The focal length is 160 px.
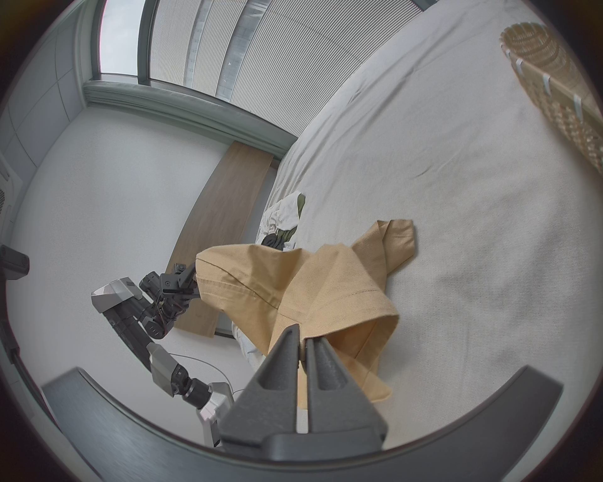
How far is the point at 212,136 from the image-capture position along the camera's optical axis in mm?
1192

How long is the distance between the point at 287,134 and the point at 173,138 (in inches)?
40.24

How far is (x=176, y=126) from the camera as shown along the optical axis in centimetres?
107.2

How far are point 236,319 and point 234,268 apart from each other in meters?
0.072

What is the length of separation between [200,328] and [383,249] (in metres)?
1.059

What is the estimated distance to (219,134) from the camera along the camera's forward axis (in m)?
1.154

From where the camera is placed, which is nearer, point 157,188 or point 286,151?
point 157,188

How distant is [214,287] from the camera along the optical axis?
0.198m

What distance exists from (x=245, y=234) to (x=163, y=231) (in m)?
0.574

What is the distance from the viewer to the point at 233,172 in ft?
3.816

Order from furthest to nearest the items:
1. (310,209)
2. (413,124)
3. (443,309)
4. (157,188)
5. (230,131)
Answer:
(230,131)
(157,188)
(310,209)
(413,124)
(443,309)

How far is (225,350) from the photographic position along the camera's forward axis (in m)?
0.838

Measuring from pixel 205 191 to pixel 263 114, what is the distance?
0.771 meters

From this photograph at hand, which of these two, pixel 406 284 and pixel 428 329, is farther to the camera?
pixel 406 284

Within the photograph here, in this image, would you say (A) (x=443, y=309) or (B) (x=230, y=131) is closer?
(A) (x=443, y=309)

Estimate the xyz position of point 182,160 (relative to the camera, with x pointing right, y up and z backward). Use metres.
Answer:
(-0.962, 0.653, -1.054)

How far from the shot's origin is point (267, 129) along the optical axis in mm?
1130

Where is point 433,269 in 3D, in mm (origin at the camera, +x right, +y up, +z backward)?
(141, -30, -143)

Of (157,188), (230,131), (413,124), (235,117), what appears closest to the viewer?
(413,124)

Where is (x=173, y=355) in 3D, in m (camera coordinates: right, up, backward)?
(-0.767, -0.686, -0.690)

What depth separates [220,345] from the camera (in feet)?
2.747

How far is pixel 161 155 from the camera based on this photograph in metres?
0.973

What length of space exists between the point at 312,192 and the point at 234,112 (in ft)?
3.635
